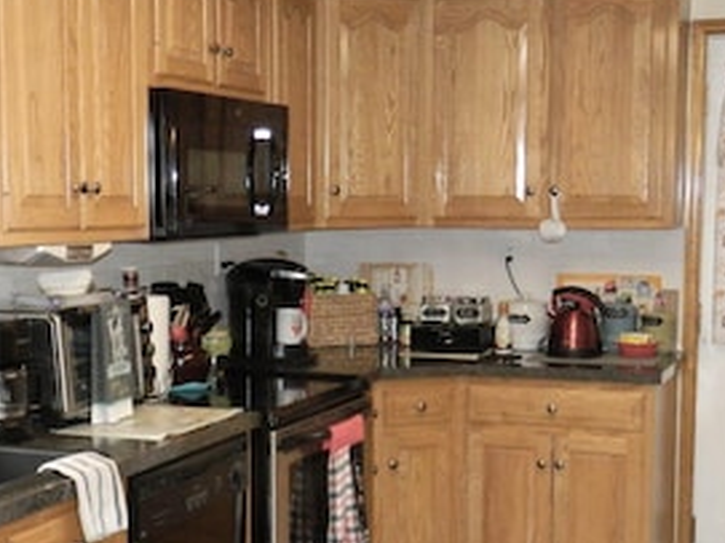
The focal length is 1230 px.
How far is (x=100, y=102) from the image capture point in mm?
3191

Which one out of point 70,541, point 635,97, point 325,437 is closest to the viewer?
point 70,541

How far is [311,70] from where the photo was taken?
443 cm

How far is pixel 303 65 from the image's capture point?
4368 millimetres

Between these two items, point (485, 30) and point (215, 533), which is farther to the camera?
point (485, 30)

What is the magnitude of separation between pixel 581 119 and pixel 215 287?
145cm

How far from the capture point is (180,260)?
14.1 feet

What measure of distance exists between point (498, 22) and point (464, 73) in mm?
219

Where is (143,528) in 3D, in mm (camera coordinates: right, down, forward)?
(-504, 590, 2800)

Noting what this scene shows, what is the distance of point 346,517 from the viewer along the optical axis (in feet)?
12.6

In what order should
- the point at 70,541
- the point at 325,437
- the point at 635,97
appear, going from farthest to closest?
the point at 635,97 > the point at 325,437 > the point at 70,541

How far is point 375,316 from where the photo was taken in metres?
4.69

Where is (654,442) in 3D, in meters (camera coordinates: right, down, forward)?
(0.99, 0.58, 4.17)

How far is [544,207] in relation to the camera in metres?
4.53

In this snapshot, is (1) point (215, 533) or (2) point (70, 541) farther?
(1) point (215, 533)

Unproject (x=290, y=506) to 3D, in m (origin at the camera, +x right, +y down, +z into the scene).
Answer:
(-0.21, 0.68, 3.53)

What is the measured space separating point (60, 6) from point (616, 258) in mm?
2478

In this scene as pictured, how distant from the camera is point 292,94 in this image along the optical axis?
14.1 ft

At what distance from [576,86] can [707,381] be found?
122cm

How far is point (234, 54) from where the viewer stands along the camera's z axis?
388cm

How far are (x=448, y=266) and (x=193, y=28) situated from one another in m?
1.72

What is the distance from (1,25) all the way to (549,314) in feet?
8.01

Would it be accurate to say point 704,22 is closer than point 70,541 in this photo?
No
